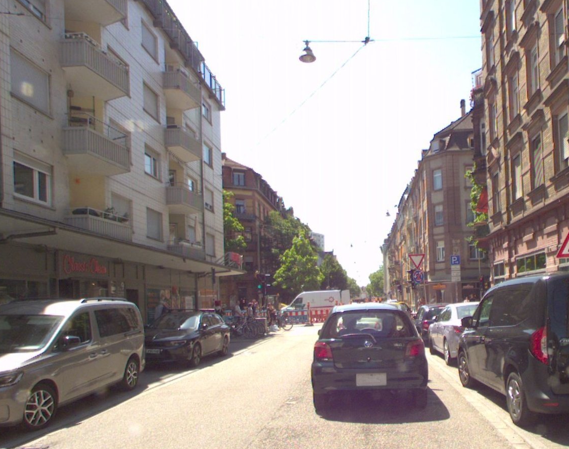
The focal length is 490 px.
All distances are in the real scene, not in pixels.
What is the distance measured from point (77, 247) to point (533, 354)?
586 inches

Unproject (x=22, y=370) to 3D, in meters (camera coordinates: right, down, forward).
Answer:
(-3.51, 2.01, 7.10)

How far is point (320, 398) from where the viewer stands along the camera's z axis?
6.50 m

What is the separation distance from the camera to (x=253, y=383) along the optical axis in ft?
31.5

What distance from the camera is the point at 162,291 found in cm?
2450

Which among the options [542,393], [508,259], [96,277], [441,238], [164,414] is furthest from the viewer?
[441,238]

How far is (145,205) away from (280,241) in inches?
1735

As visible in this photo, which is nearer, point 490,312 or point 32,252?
point 490,312

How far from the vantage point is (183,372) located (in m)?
12.3

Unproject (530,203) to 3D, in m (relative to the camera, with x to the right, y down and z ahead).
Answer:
(9.64, -0.84, 18.26)

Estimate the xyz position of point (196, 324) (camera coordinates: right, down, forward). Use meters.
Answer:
(-2.73, 3.22, 16.11)

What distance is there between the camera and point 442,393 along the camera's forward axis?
23.9 feet

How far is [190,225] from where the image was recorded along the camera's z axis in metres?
28.1

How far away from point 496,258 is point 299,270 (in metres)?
34.0

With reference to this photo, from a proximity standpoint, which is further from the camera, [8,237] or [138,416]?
[8,237]

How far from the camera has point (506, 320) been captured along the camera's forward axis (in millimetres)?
5902

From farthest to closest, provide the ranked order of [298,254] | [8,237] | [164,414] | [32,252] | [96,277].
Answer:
[298,254] → [96,277] → [32,252] → [8,237] → [164,414]

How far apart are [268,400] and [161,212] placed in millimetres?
17815

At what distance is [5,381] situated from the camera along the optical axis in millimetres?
6914

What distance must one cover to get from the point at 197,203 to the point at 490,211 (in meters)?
14.9

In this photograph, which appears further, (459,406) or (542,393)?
(459,406)

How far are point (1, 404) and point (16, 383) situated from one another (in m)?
0.32

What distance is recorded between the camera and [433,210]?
47969mm
